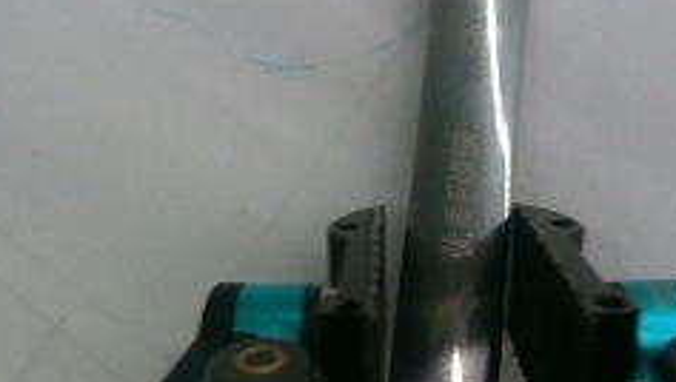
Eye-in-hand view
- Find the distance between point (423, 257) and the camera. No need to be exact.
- 3 in
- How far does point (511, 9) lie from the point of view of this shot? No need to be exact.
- 4 in
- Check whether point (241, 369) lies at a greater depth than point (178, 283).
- no
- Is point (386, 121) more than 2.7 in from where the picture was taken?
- yes
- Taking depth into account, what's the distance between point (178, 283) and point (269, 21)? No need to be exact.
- 2 in
